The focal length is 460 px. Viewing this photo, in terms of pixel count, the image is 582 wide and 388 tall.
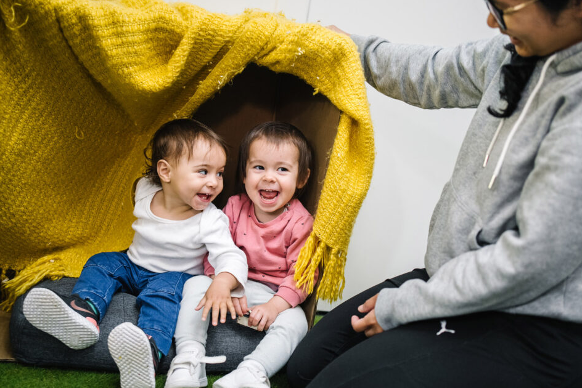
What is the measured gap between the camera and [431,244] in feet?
2.69

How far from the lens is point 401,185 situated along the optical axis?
143cm

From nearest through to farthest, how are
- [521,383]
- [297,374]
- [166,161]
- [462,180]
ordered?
[521,383] → [462,180] → [297,374] → [166,161]

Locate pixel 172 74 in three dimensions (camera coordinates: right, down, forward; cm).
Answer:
(-26, -26, 101)

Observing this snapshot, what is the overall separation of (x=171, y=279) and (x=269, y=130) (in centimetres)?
46

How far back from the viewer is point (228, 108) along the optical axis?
1.36m

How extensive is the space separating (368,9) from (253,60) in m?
0.46

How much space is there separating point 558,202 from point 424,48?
566 mm

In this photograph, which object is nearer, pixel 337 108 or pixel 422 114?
pixel 337 108

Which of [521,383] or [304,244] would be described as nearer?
[521,383]

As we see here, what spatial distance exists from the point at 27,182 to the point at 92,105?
23 cm

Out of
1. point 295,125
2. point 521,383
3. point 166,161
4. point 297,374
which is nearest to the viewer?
point 521,383

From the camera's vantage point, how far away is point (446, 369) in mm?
672

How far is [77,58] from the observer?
0.99 meters

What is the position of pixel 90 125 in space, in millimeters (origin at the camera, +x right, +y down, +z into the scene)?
(-486, -167, 1121)

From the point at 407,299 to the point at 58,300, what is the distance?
64cm

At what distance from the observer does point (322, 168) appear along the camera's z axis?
3.81 feet

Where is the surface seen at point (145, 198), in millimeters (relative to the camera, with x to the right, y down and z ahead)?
(-373, 10, 1181)

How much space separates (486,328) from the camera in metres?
0.70

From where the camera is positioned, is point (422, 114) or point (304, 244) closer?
point (304, 244)

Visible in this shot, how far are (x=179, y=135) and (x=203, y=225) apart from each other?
0.75ft

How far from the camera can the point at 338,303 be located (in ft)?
4.99

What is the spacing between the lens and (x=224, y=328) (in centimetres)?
106
